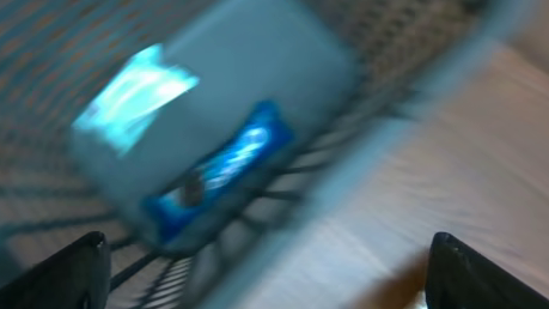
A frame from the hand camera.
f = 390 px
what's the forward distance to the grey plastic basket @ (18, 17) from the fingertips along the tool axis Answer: 9.6in.
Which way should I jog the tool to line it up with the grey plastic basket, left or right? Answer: Left.
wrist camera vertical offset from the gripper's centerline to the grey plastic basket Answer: 0.3in up.
